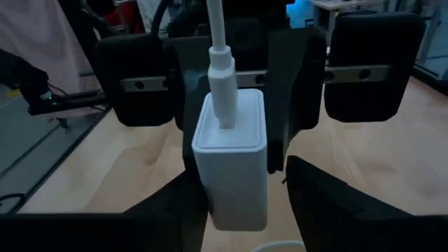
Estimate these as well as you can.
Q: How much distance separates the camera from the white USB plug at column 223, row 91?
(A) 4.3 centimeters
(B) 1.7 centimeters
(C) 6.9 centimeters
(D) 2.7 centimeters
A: C
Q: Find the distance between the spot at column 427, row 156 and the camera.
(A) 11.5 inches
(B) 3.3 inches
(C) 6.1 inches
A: A
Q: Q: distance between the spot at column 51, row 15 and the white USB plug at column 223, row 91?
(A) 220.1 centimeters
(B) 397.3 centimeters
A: A
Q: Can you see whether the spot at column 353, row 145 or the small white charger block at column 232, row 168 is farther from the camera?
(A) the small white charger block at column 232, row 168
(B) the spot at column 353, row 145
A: B
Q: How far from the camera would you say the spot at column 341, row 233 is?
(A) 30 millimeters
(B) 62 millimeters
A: B
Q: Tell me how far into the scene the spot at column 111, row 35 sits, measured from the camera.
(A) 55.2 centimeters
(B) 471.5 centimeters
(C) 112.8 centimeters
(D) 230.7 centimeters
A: A
